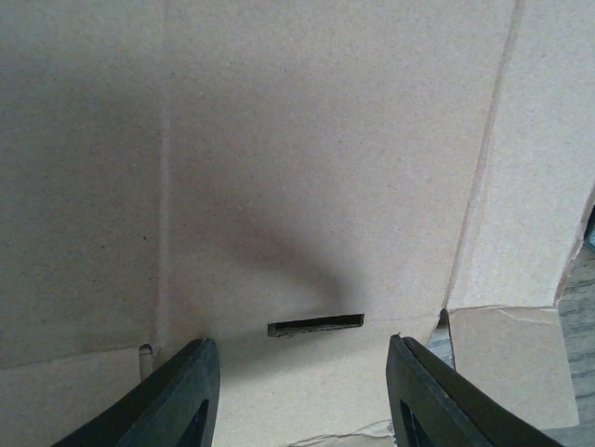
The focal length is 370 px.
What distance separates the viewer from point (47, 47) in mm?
65

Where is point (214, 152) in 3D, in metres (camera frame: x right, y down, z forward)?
(-0.019, -0.017, 0.081)

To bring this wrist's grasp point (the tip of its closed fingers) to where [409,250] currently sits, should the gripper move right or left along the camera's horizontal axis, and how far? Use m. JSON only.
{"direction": "right", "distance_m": 0.032}

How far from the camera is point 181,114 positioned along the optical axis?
0.076m

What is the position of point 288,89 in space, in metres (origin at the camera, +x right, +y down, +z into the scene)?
(-0.003, -0.031, 0.082)

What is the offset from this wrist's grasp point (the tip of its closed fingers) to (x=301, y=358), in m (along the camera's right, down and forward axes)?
(-0.001, 0.005, 0.015)

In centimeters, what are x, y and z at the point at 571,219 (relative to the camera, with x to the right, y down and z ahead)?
(9.0, -0.2, 12.1)

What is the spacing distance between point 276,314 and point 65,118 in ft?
0.221

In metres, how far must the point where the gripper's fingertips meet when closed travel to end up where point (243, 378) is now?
0.022

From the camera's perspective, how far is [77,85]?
0.224 feet

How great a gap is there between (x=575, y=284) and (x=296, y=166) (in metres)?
0.167

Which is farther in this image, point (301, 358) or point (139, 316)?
point (301, 358)

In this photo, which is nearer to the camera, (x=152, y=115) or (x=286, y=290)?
(x=152, y=115)

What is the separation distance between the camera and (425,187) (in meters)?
0.105

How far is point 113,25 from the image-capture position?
68mm

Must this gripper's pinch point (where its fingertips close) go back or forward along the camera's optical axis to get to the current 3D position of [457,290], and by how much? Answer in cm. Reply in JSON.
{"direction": "forward", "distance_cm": 2.5}

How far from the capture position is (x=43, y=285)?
0.076m

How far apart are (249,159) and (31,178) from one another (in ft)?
0.143

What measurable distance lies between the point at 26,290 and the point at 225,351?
0.049 m

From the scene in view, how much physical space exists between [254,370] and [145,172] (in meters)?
0.063

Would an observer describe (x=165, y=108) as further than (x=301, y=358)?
No

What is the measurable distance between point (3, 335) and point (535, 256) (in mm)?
149

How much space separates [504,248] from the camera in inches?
4.67

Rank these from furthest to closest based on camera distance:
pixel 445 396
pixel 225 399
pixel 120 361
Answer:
pixel 225 399, pixel 120 361, pixel 445 396

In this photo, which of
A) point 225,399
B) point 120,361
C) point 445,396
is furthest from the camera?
point 225,399

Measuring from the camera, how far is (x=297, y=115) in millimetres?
85

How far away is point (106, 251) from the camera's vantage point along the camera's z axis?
3.10 inches
